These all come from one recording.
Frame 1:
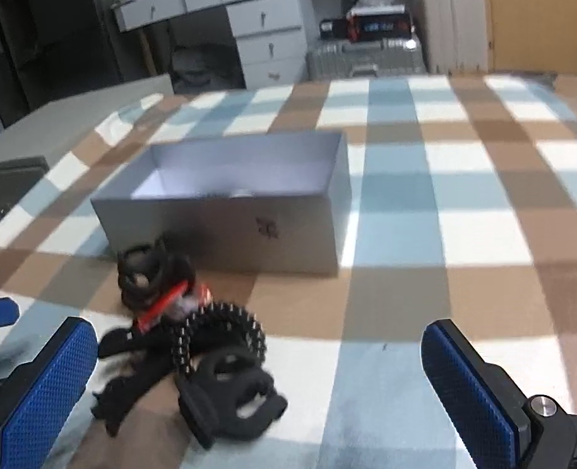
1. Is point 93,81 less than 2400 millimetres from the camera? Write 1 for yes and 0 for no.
1
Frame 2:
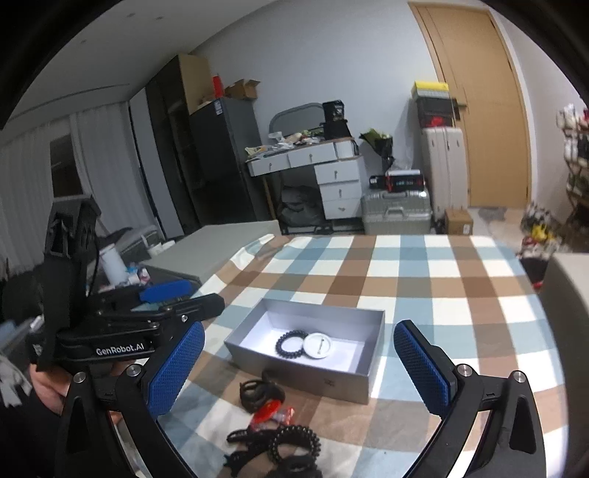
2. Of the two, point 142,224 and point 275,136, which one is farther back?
Point 142,224 is further away.
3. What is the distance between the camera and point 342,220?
The depth is 1874 millimetres.
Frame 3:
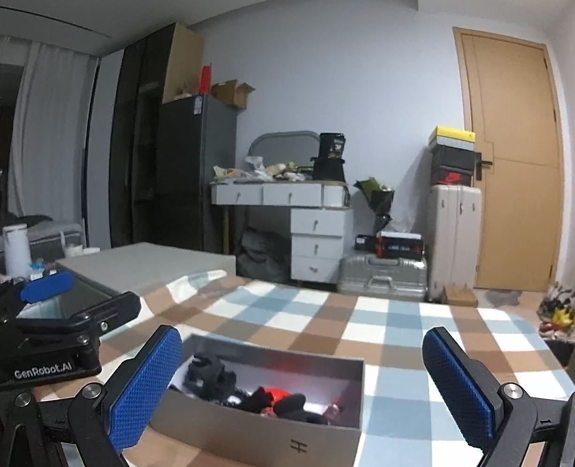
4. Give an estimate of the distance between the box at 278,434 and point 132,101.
The distance is about 2994 millimetres.
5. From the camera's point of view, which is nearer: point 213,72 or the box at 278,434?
The box at 278,434.
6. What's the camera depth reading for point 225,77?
I'd estimate 2394 millimetres.
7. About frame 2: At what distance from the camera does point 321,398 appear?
It's 227 millimetres away.
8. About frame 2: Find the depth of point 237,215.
Roughly 2215 millimetres.
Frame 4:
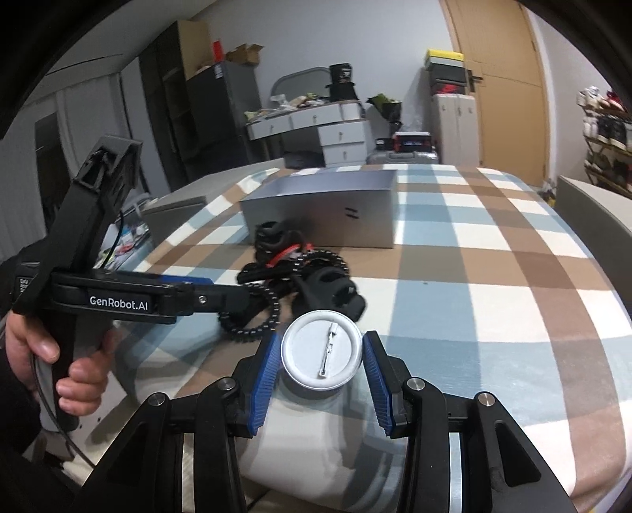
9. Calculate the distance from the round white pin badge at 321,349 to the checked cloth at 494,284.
Roughly 162 millimetres in a straight line.
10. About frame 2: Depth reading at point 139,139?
2261 millimetres or so.
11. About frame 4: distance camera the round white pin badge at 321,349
It's roughly 116 millimetres from the lens.
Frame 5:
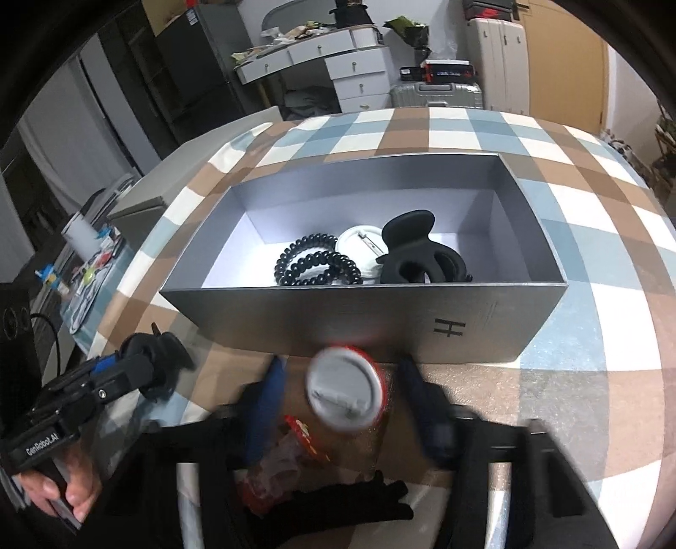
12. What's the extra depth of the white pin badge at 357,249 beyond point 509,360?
It's 57 millimetres farther away.
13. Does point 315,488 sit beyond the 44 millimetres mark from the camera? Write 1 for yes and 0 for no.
1
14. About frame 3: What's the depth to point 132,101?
Roughly 2311 millimetres from the viewpoint.
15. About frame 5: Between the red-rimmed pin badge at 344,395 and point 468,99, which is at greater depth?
Point 468,99 is the more distant one.
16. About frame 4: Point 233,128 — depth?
About 1715 millimetres from the camera.
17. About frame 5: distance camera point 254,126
Looks like 423 millimetres.
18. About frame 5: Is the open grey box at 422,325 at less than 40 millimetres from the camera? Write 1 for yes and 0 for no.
0
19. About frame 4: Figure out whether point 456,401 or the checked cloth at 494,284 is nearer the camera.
Point 456,401 is nearer.
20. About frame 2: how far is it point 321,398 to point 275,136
I get 1966 millimetres.
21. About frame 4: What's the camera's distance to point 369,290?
The camera is 200 millimetres from point 369,290.
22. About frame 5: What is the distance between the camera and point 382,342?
Maybe 111 millimetres.
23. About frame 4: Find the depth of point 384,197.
About 217 millimetres.
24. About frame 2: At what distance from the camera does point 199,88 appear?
I'd estimate 1843 millimetres.
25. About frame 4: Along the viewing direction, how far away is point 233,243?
The depth is 337 millimetres.
